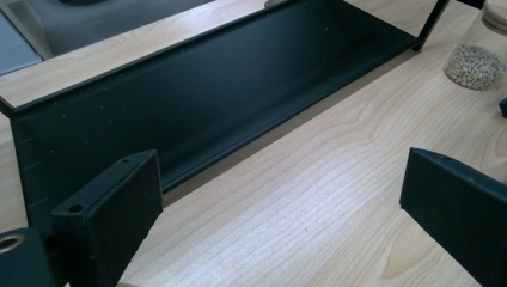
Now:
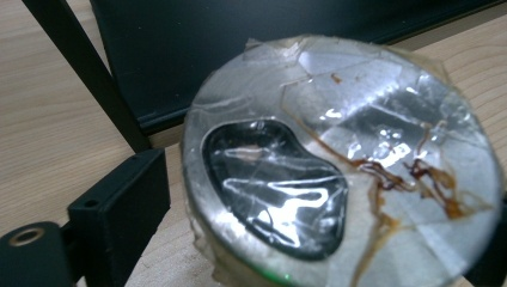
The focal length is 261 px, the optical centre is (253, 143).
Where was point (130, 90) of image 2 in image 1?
[38, 219]
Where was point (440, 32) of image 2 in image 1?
[305, 115]
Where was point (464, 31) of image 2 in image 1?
[324, 111]
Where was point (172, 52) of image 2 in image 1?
[77, 174]
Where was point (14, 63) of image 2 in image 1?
out of view
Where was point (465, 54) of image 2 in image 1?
[321, 135]
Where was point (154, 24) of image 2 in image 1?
[64, 146]
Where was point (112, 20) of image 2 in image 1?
[28, 146]
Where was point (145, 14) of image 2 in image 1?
[57, 136]
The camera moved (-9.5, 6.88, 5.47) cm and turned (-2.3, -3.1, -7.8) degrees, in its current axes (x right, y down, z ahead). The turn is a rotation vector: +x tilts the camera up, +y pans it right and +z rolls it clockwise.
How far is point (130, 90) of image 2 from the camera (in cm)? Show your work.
In image 1: (38, 219)
Lens distortion: small
Without the rotation = (38, 219) rotated by (2.3, 3.1, 7.8) degrees = (55, 178)
Disparity in y = 178 - 90 = 88 px
Pixels from centre = 178 - 143 = 35 px
Depth = (focal length × move down - pixels from centre × move ahead) / disparity = (261 × 6.88 - 35 × 5.47) / 88 = (1795.68 - 191.45) / 88 = 1604.23 / 88 = 18.2 cm
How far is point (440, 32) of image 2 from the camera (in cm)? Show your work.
In image 1: (305, 115)
Lens distortion: small
Without the rotation = (305, 115) rotated by (2.3, 3.1, 7.8) degrees = (324, 112)
Disparity in x = 324 - 440 = -116 px
Pixels from centre = 324 - 253 = 71 px
Depth = (focal length × move right - pixels from centre × move ahead) / disparity = (261 × (-9.5) - 71 × 5.47) / (-116) = (-2479.5 - 388.37) / (-116) = -2867.87 / (-116) = 24.7 cm
